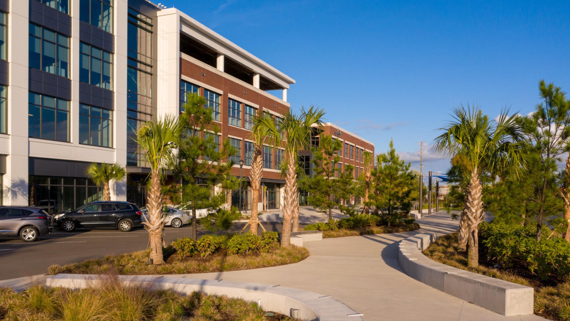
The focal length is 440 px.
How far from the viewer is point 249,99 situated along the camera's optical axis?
4634cm

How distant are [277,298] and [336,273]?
386 cm

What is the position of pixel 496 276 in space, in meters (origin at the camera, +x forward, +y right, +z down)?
(8.76, 4.22, 2.32)

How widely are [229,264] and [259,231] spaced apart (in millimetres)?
12849

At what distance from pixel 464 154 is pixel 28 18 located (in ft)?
86.6

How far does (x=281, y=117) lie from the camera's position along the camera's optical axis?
573 inches

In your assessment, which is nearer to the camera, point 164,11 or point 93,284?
point 93,284

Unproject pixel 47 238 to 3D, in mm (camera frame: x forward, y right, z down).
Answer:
(20312, -11005, 3610)

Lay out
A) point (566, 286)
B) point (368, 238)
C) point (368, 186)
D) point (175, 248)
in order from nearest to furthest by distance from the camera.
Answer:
point (566, 286), point (175, 248), point (368, 238), point (368, 186)

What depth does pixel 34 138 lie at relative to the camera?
26781mm

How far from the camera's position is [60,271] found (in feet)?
32.7

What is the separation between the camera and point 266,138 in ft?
48.4

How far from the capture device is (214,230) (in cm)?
1393

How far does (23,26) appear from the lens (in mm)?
25922

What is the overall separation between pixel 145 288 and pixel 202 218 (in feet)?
21.8

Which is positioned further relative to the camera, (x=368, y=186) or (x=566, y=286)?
(x=368, y=186)

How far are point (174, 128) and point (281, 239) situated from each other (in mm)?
5195

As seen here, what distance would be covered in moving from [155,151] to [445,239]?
12.2 m

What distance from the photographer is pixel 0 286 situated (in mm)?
8023

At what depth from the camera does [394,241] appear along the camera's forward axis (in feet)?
62.5

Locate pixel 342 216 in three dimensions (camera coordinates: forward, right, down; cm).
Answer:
(4622, 610, 586)

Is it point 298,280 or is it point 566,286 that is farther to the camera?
point 298,280

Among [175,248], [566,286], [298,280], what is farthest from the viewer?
[175,248]
